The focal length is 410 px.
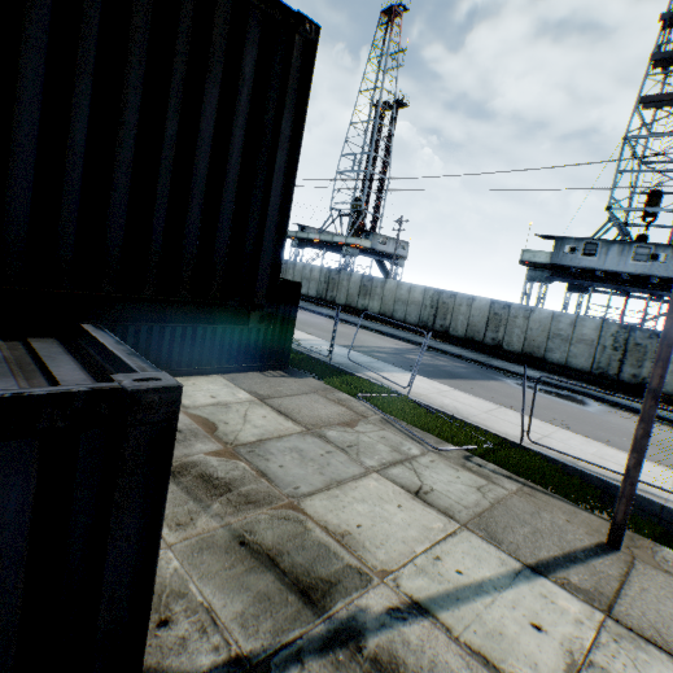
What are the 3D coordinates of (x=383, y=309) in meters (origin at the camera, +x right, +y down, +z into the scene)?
(3.60, -2.14, 31.49)

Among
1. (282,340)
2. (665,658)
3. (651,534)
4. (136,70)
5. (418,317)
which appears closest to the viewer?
(136,70)

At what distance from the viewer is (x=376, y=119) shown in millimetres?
47737

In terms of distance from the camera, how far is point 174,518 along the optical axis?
5.90 meters

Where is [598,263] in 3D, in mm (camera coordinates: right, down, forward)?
(15788, -4409, 24435)

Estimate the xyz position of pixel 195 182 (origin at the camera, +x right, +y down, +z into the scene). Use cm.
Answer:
(-120, -132, 348)

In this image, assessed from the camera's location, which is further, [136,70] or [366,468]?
[366,468]

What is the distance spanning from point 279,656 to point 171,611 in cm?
120

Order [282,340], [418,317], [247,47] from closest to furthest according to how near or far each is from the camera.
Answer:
[247,47]
[282,340]
[418,317]

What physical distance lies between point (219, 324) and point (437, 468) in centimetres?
649

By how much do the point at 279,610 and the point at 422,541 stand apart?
2480 millimetres

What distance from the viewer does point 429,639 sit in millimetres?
4696

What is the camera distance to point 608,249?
24.0 m

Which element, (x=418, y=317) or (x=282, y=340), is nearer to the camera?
(x=282, y=340)

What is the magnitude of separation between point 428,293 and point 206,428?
73.6ft

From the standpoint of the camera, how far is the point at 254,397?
1105 cm

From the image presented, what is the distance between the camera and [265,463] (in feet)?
25.5

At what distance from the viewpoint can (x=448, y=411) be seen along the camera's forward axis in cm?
1278

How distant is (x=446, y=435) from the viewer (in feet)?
35.5

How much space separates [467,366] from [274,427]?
1482cm

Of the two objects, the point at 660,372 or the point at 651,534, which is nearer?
the point at 660,372

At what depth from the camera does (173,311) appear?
11.9 feet

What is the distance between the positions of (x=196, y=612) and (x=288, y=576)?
1118mm
